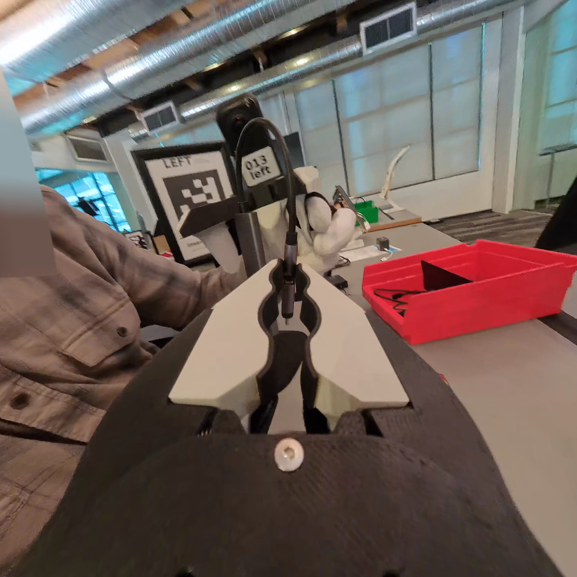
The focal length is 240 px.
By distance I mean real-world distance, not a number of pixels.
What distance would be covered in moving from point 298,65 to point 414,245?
3972 millimetres

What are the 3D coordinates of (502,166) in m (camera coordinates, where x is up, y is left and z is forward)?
(2.019, -3.525, 3.990)

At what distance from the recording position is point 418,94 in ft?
13.346

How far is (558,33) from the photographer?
11.139ft

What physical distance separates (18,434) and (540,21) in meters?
5.717

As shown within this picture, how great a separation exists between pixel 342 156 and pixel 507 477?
525.2 centimetres

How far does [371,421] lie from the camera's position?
6.0cm

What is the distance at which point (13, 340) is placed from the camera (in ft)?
0.703

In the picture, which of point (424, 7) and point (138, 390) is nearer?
point (138, 390)

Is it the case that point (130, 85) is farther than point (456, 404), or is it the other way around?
point (130, 85)

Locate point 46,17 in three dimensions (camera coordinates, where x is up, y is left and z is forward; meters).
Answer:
(2.398, 2.146, 2.143)

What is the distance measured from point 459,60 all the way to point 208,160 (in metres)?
5.347

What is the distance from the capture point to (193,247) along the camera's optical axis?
70.1cm

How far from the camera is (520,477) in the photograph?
22.8 cm

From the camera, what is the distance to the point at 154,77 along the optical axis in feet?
9.651

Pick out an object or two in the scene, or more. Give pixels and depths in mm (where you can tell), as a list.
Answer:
- red bin (468,297): 394 mm
- black cable (393,297)
- hub (249,240): 172 mm

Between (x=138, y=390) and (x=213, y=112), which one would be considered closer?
(x=138, y=390)

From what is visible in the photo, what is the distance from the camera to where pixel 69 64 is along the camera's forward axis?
2550 mm
